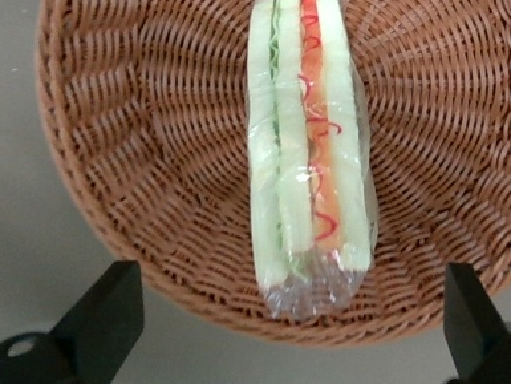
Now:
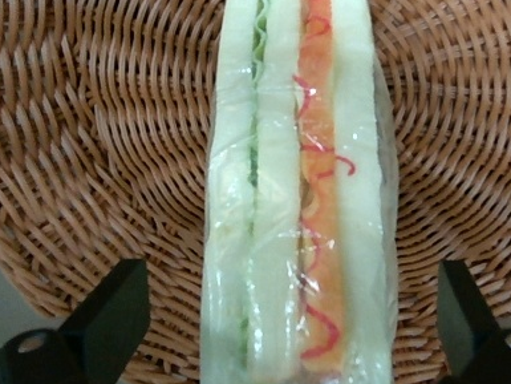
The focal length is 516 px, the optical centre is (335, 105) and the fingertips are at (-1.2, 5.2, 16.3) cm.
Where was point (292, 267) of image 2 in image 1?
[306, 188]
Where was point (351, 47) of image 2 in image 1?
[334, 54]
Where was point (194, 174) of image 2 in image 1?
[228, 157]
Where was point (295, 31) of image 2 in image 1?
[297, 46]
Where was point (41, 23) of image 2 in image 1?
[116, 54]
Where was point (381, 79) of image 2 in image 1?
[356, 74]
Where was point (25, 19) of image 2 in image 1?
[107, 51]
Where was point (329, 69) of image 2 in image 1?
[321, 69]
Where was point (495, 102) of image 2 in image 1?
[441, 89]
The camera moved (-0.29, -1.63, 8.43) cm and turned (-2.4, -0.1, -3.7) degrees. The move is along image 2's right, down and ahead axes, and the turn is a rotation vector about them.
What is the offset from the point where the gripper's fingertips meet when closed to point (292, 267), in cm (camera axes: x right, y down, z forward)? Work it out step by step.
In image 1: (306, 188)
Lens distortion: small
Corrected for the turn = (306, 188) rotated by (2.4, 0.1, 3.7) degrees = (302, 164)
Parallax in y = 164 - 267 = -103 px
Pixels from centre = 164 - 105 = 59 px
Depth = (focal length · move down - pixels from centre · move ahead) / parallax = (516 · (-1.63) - 59 · 8.43) / (-103) = (-841.08 - 497.37) / (-103) = -1338.45 / (-103) = 13.0 cm
Right of the camera = (x - centre x) · depth / focal length = (292 - 335) · 13.0 / 516 = -1.1 cm
Down from the camera = (y - centre y) · depth / focal length = (267 - 105) · 13.0 / 516 = 4.1 cm
From the fingertips = (right, down, depth) - fingertips = (-1.1, 4.1, 13.0) - (-1.2, 5.2, 16.3) = (0.1, -1.1, -3.3) cm
Between the fingers? maybe
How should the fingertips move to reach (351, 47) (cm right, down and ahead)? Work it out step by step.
In image 1: (334, 54)
Lens distortion: small
Corrected for the turn = (334, 54) rotated by (2.4, 0.1, 3.7) degrees = (339, 32)
Parallax in y = 32 - 47 = -15 px
Pixels from centre = 32 - 105 = -73 px
Depth = (focal length · move down - pixels from centre · move ahead) / parallax = (516 · (-1.63) - (-73) · 8.43) / (-15) = (-841.08 - (-615.39)) / (-15) = -225.69 / (-15) = 15.0 cm
Right of the camera = (x - centre x) · depth / focal length = (351 - 335) · 15.0 / 516 = 0.5 cm
Down from the camera = (y - centre y) · depth / focal length = (47 - 105) · 15.0 / 516 = -1.7 cm
From the fingertips = (right, down, depth) - fingertips = (0.5, -1.7, 15.0) - (-1.2, 5.2, 16.3) = (1.7, -6.9, -1.3) cm
Between the fingers? no
